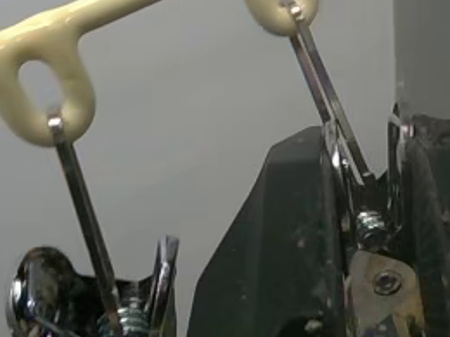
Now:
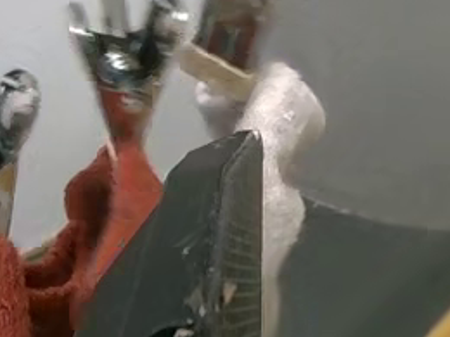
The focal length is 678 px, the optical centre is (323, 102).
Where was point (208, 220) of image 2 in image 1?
on the gripper
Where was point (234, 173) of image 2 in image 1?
on the gripper
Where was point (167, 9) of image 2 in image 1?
moved
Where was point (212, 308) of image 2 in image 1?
on the gripper
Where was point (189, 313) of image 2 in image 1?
on the gripper
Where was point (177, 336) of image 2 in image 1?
on the gripper
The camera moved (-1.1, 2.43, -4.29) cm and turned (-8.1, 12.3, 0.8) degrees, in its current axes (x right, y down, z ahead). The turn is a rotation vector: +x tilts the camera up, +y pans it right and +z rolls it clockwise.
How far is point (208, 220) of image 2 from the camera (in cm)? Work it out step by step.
Match in image 1: it moves with the camera, so can't triangulate
Estimated depth ≈ 7.6 cm
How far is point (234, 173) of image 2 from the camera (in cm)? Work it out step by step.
Match in image 1: it moves with the camera, so can't triangulate
Estimated depth ≈ 8.6 cm
